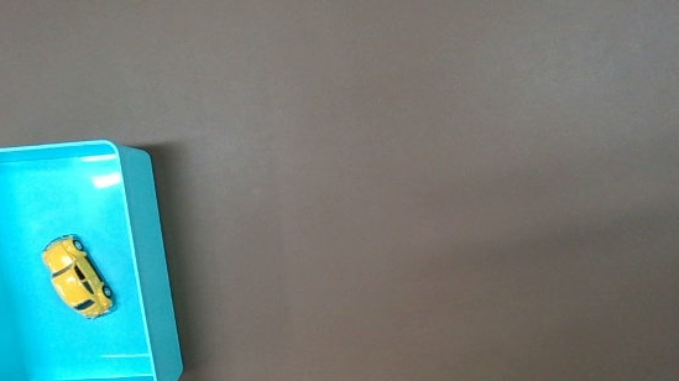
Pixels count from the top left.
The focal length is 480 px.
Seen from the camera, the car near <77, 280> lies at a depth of 60 cm.
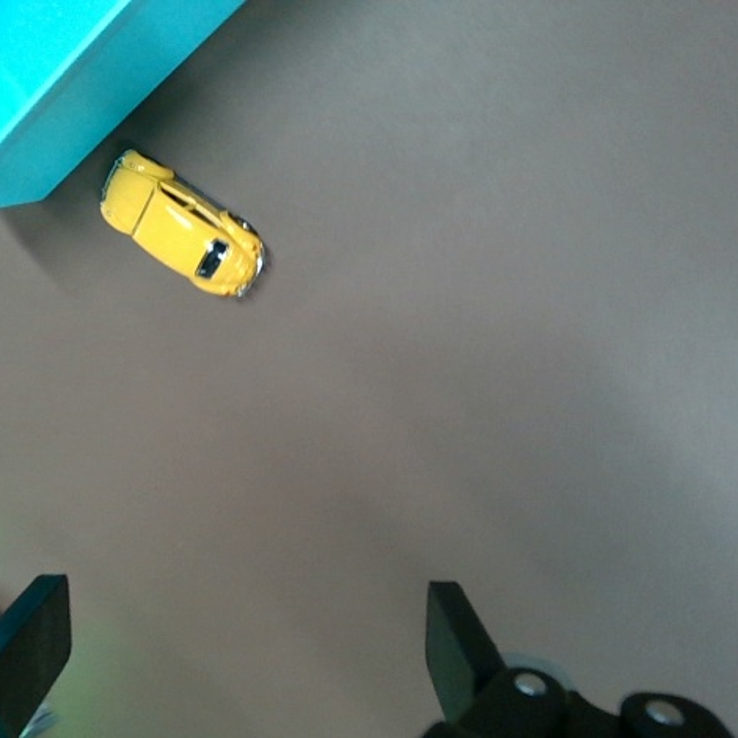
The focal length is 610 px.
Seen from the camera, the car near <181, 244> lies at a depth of 35 cm.
